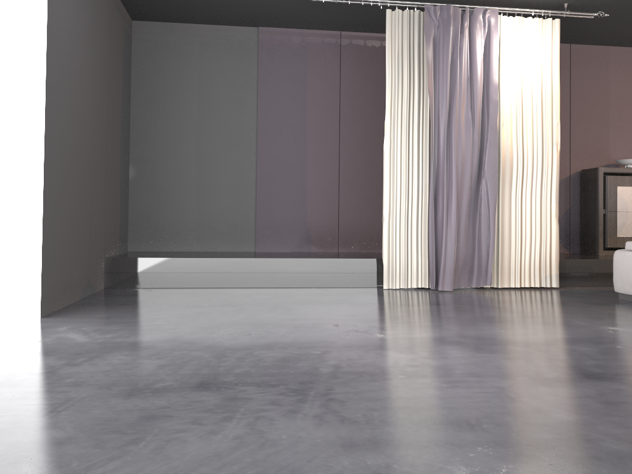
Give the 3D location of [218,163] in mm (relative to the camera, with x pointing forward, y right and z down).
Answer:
(6487, -1161, -547)

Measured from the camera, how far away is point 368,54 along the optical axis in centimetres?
672

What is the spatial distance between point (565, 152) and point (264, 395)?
6134mm

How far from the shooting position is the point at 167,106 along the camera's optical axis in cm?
643

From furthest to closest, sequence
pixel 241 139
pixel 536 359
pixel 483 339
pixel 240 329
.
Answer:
pixel 241 139 > pixel 240 329 > pixel 483 339 > pixel 536 359

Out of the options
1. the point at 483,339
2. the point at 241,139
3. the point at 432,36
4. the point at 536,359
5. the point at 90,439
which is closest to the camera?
the point at 90,439

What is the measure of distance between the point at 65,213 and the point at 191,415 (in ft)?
9.14

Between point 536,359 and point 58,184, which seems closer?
point 536,359

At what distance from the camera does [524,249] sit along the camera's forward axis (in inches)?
224

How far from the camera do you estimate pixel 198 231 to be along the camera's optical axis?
6.45 m

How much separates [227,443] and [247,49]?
5.59 meters

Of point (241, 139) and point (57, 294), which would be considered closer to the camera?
point (57, 294)

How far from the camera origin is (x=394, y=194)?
5532mm

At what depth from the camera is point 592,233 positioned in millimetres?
6739

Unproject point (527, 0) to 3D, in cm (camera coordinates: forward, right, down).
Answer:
(570, 220, -218)

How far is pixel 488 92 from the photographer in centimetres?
555

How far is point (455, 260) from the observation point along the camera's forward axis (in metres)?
5.40

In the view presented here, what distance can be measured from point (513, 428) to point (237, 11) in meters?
5.40

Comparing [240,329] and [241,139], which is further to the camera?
[241,139]

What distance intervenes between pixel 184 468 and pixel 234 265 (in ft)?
13.2

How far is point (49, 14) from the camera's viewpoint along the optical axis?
3766 mm

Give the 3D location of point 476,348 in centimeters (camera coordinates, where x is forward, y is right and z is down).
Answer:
(296, 87, 75)

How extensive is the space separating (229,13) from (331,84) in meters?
1.43
